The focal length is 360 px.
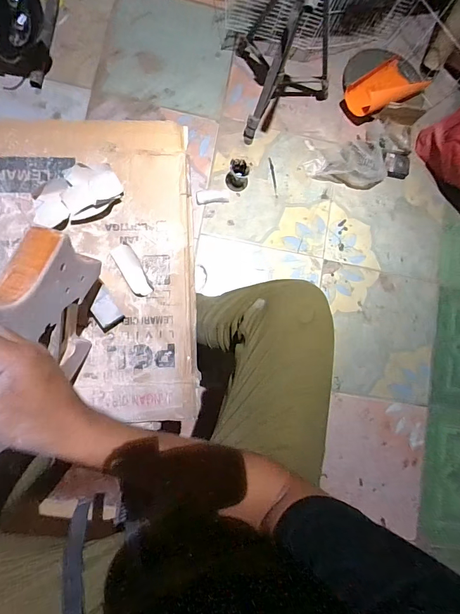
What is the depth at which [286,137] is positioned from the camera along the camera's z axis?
1165 millimetres

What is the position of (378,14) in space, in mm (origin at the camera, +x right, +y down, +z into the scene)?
(468, -920, 1127)

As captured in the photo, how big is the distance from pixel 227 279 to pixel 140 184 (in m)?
0.548

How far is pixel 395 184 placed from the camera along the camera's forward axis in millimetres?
1163

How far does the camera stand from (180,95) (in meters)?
1.123

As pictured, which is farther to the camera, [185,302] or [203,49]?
[203,49]

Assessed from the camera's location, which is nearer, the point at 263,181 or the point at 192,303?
the point at 192,303

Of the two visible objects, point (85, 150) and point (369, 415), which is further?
point (369, 415)

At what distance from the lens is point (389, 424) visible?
107.8cm

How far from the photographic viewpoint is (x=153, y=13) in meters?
1.127

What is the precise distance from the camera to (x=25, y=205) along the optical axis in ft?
2.018

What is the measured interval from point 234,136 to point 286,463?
3.288 feet

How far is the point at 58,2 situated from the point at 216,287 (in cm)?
100.5

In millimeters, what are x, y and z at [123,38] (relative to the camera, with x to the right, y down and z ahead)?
(-337, -847, 1129)

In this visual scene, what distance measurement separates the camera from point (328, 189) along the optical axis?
114.8cm

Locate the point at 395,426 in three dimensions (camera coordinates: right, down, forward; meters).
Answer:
(0.500, 0.362, 1.083)

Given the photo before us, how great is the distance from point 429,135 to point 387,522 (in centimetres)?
120.9

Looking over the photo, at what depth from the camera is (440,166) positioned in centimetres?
109.9

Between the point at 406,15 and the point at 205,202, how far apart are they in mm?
901

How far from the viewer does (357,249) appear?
3.726 ft

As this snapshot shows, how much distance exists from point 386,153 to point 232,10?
644 millimetres
